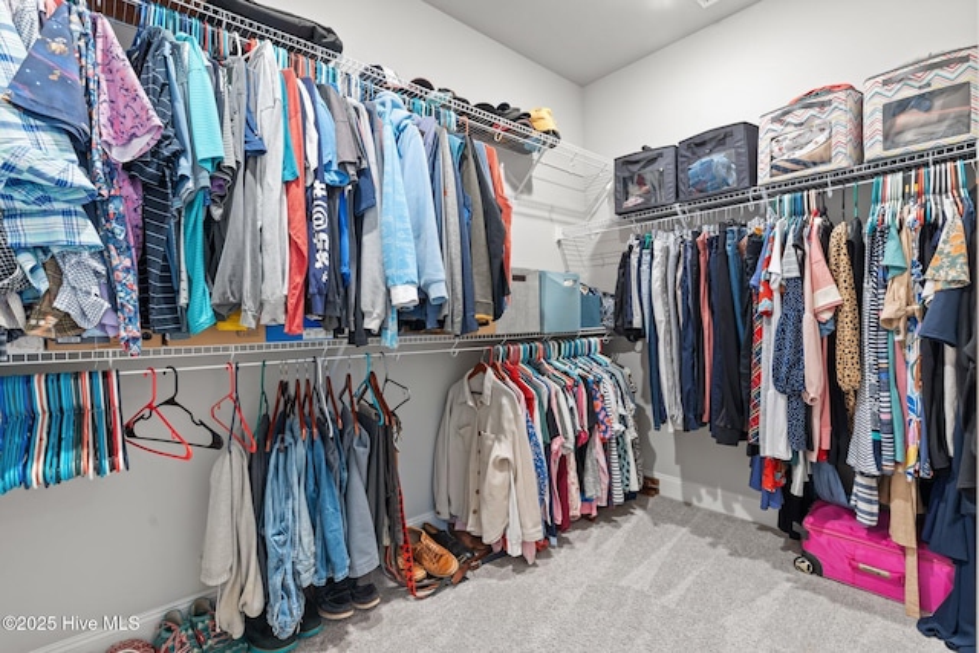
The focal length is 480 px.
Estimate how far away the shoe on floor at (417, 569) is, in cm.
195.7
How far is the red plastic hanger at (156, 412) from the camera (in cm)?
160.3
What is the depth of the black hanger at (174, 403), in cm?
164.2
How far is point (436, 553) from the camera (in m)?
2.062
